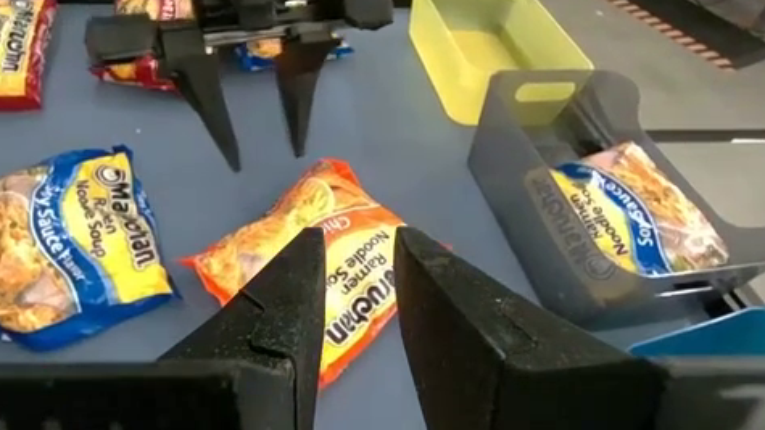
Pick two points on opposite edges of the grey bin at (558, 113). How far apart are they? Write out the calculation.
Real size ≈ 18.9 cm
Edges: (487, 93), (689, 295)
Apparent size = √((689 − 487)² + (295 − 93)²) = 286 px
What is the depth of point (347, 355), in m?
0.30
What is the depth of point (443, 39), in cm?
49.0
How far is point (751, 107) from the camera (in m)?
2.15
